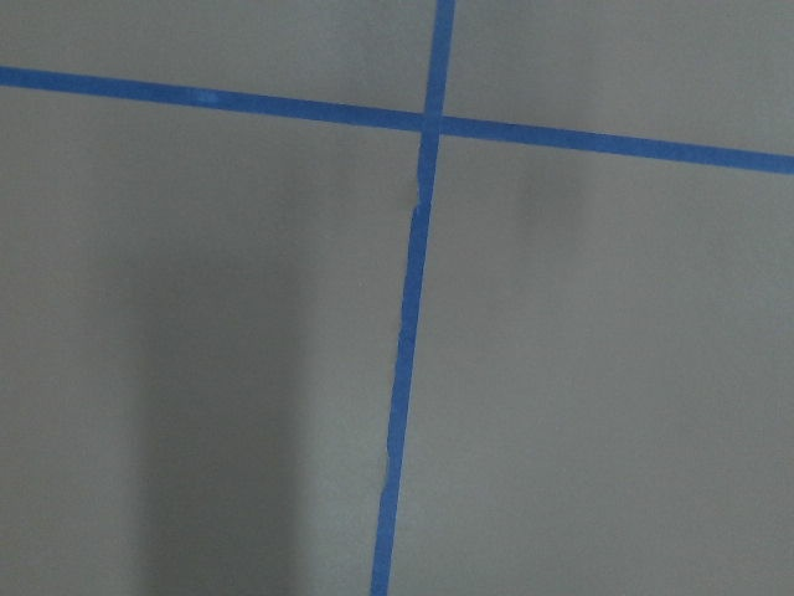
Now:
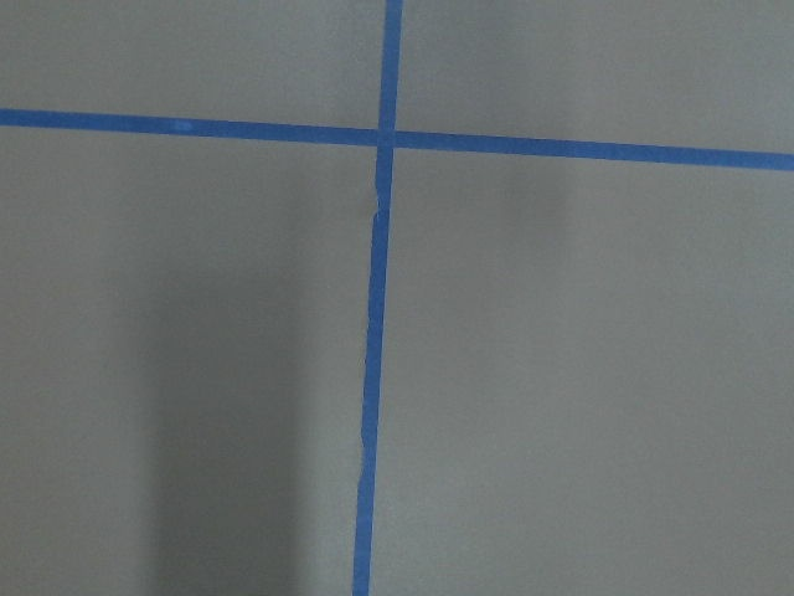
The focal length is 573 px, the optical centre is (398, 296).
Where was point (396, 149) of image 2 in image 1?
[442, 136]
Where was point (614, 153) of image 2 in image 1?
[680, 154]
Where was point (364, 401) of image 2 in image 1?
[391, 409]
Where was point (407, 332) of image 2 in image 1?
[442, 337]
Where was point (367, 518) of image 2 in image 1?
[388, 531]
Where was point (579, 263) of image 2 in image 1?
[633, 273]
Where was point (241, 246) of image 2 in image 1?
[266, 234]
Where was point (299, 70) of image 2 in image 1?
[340, 41]
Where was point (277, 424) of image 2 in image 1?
[297, 428]
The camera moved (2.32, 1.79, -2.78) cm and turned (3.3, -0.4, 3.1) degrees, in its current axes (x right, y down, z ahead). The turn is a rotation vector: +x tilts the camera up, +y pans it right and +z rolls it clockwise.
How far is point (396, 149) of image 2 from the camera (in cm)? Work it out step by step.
Same point in image 1: (442, 136)
Lens distortion: small
Corrected for the turn = (442, 136) rotated by (-3.3, 0.4, -3.1) degrees = (438, 169)
Disparity in x = 438 - 396 = 42 px
Pixels from centre = 438 - 398 = 40 px
Depth = (focal length · move right - pixels from centre · move ahead) / disparity = (573 · 2.32 - 40 · (-2.78)) / 42 = (1329.36 - (-111.2)) / 42 = 1440.56 / 42 = 34.3 cm
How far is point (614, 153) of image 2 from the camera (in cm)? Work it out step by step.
Same point in image 1: (680, 154)
Lens distortion: small
Corrected for the turn = (680, 154) rotated by (-3.3, 0.4, -3.1) degrees = (674, 173)
Disparity in x = 674 - 614 = 60 px
Pixels from centre = 674 - 398 = 276 px
Depth = (focal length · move right - pixels from centre · move ahead) / disparity = (573 · 2.32 - 276 · (-2.78)) / 60 = (1329.36 - (-767.28)) / 60 = 2096.64 / 60 = 34.9 cm
